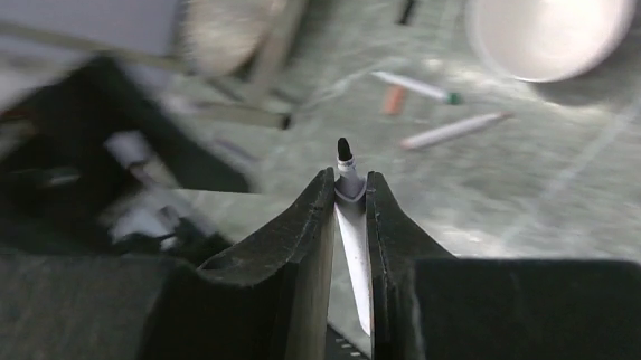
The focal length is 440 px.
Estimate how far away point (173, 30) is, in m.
0.699
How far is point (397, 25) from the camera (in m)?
0.492
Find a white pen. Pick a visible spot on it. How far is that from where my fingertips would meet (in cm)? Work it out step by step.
Where the fingertips would meet: at (350, 180), depth ≈ 14.9 cm
White pen: at (451, 131), depth ≈ 43.4 cm
Forward = object depth - fingertip depth = 43.4 - 14.9 = 28.5 cm
Right of the fingertips ≈ 8.9 cm
Down from the fingertips ≈ -1.3 cm
Distance = sqrt(forward^2 + right^2 + down^2) = sqrt(28.5^2 + 8.9^2 + (-1.3)^2) = 29.9 cm
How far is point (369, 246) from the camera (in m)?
0.084
